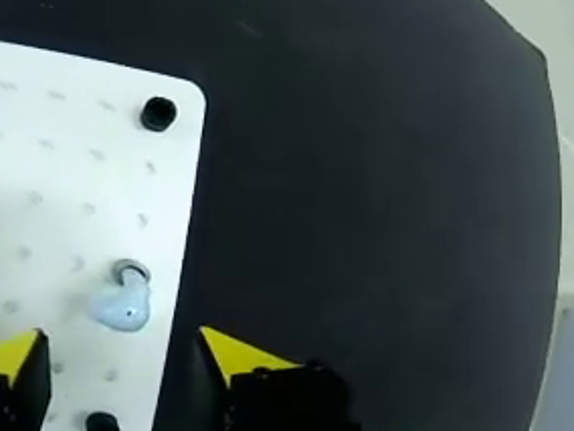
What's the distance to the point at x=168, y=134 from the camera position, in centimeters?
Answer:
16.1 centimeters
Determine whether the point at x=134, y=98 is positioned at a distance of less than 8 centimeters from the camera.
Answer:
no
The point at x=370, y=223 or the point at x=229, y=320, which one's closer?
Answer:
the point at x=229, y=320
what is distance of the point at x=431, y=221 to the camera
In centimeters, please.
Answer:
24.0 centimeters
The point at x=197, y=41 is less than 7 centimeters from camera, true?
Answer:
no
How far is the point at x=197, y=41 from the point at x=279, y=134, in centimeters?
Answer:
5.5 centimeters
